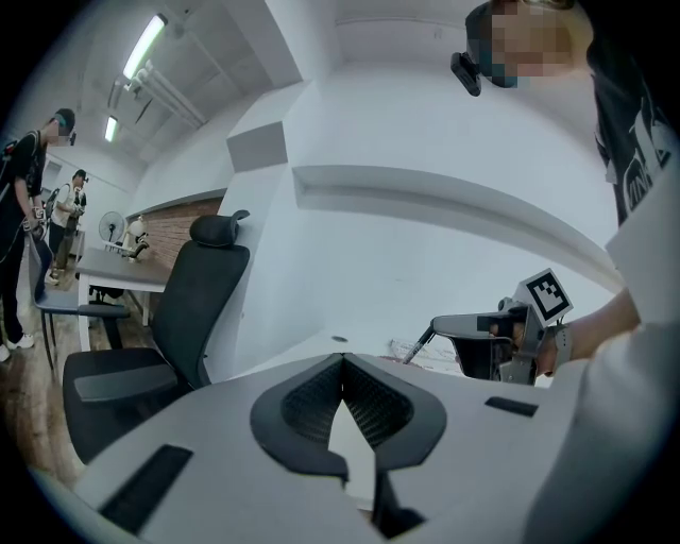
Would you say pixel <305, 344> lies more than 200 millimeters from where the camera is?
yes
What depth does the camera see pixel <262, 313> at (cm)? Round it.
71 centimeters
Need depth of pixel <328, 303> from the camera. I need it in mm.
722 millimeters
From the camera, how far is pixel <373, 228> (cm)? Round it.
72 centimeters
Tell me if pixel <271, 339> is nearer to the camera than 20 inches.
no
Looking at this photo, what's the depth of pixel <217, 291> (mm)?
444 millimeters
